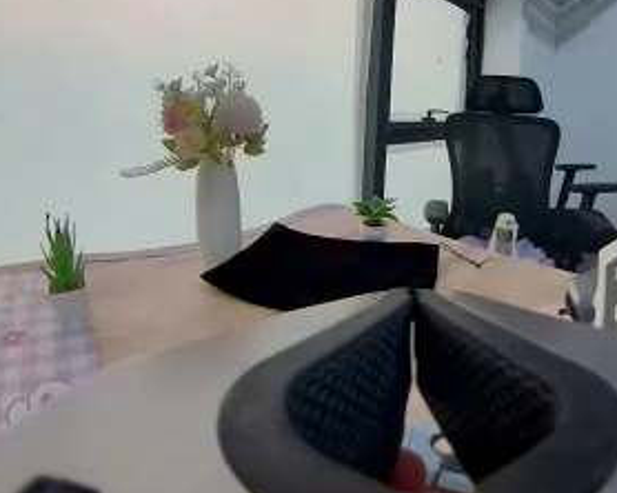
Query: Looking at this photo, what's the depth of the point at (x=320, y=116)?
A: 29.9 in
B: 81.8 in
C: 49.4 in
D: 18.0 in
Result: C
Query: So how far away from us is the point at (x=531, y=285) in this picture?
A: 11.7 in
B: 57.8 in
C: 33.9 in
D: 19.9 in
Result: D
Query: What is the true 3D distance from the point at (x=109, y=156) to the point at (x=134, y=94)?
A: 4.5 in
B: 11.9 in
C: 7.3 in
Result: C
Query: Determine whether the point at (x=134, y=94) is positioned at a distance of less than 70 in from the camera.
A: No
B: Yes
Result: B
Query: Please determine whether the point at (x=109, y=156) is closer to the camera than the point at (x=509, y=36).
A: Yes
B: No
Result: A
Query: How distant is the point at (x=531, y=285) from the point at (x=509, y=36)?
A: 69.1 in
B: 125.9 in
Result: A
Query: Could you figure out which of the point at (x=178, y=92) and the point at (x=274, y=225) is farther away?
A: the point at (x=274, y=225)
B: the point at (x=178, y=92)
Result: A
